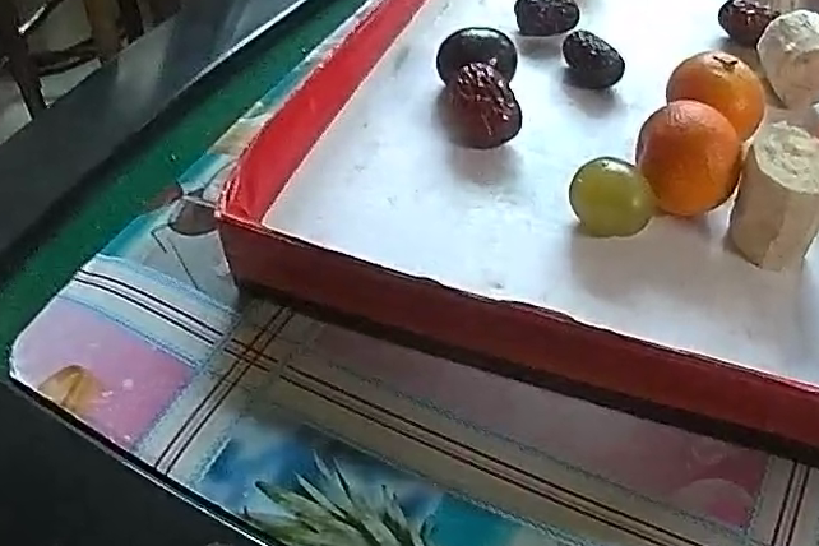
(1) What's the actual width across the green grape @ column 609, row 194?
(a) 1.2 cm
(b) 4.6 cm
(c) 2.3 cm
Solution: c
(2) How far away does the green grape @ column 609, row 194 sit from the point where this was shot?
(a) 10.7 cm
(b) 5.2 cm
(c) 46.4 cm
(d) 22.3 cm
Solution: d
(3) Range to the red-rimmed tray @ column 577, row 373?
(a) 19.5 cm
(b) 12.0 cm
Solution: a
